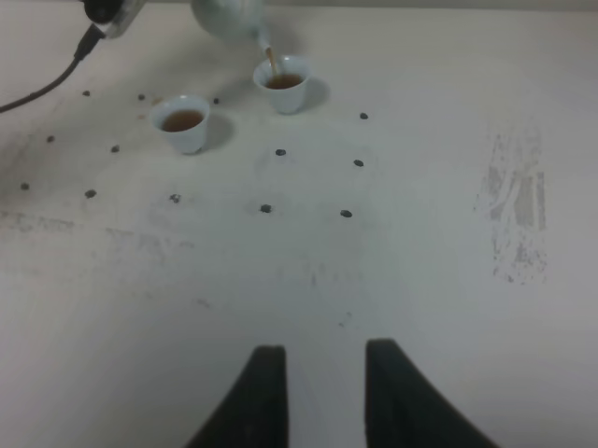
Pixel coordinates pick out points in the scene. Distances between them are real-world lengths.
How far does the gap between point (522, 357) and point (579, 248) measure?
1.266 ft

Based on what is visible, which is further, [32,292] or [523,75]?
[523,75]

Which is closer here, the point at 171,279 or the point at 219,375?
the point at 219,375

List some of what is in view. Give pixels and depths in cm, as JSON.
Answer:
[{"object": "white table", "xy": [420, 279], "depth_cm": 44.4}]

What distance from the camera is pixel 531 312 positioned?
418mm

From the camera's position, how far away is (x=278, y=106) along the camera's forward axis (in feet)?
1.915

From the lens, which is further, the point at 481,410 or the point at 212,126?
the point at 212,126

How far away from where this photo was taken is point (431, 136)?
1.807ft

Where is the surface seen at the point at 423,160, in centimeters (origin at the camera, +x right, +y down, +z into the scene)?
(11.4, -6.1, 53.1)

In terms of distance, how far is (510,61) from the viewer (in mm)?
620

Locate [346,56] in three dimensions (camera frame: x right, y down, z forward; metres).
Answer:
(0.052, -0.193, 0.653)

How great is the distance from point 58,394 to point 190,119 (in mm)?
276

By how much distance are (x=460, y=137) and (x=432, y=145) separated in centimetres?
2.8

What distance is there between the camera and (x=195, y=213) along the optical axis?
0.511m

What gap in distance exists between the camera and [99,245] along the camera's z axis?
49.7 centimetres

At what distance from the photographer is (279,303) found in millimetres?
440

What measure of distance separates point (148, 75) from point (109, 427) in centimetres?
61.8

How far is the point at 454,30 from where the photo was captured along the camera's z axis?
26.28 inches
